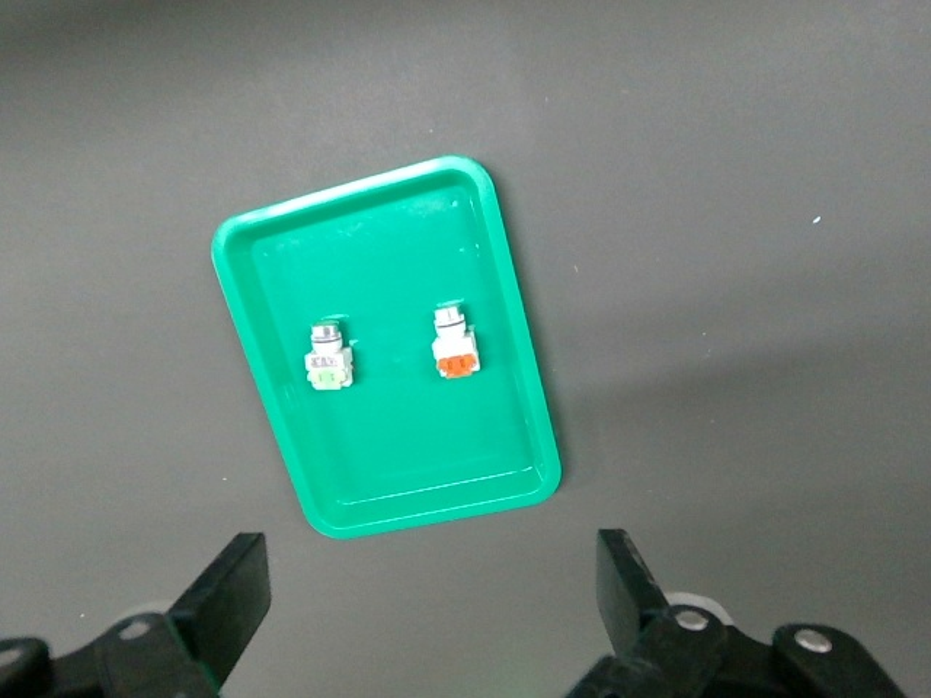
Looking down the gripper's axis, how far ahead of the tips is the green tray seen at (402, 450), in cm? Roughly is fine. 41 cm
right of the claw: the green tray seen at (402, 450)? no
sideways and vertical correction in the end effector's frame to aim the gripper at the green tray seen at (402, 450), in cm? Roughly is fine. left: 6 cm and down: 7 cm
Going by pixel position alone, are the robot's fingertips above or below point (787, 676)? above
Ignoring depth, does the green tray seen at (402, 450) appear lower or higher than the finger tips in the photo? higher
